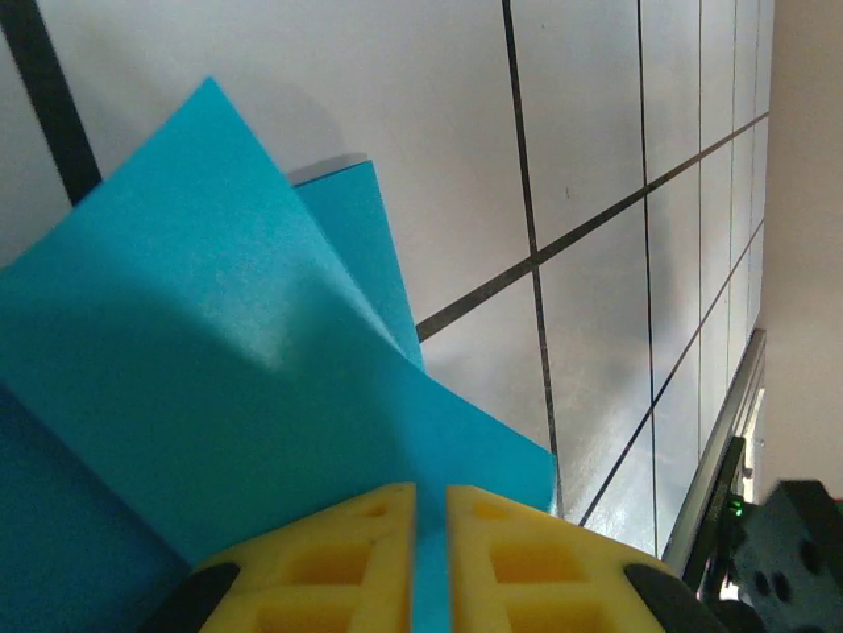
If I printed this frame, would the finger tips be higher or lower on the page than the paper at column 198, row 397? lower
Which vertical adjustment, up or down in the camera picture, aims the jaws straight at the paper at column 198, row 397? up
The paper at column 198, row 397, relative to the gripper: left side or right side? left
